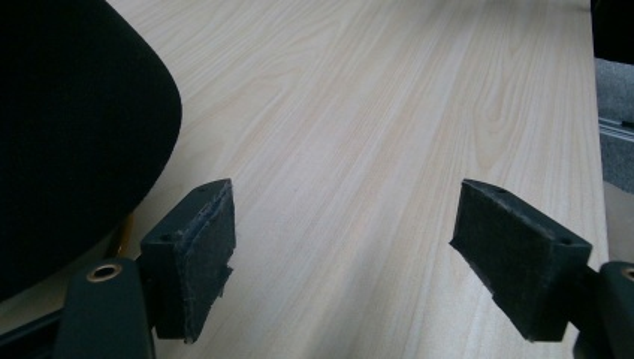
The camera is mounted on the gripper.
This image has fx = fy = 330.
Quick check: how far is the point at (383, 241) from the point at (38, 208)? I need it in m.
About 0.15 m.
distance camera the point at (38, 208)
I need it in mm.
About 100 mm.
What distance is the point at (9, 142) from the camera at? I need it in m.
About 0.09 m.
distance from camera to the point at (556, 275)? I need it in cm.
About 7 cm.
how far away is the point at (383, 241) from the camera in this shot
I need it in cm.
About 18 cm.
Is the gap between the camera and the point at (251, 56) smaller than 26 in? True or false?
True.
